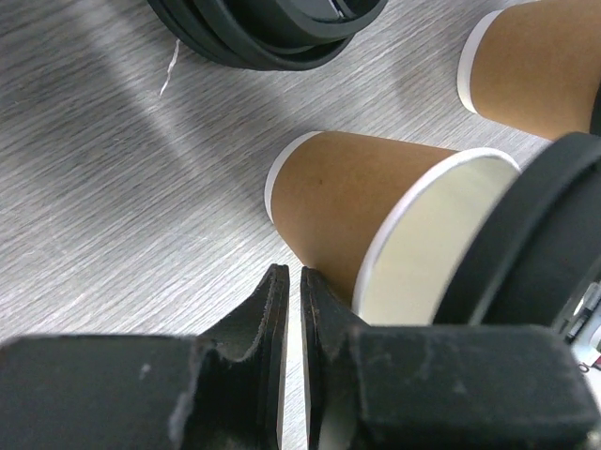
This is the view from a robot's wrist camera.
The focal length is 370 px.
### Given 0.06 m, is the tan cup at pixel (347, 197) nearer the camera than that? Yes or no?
No.

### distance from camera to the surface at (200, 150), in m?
0.162 m.

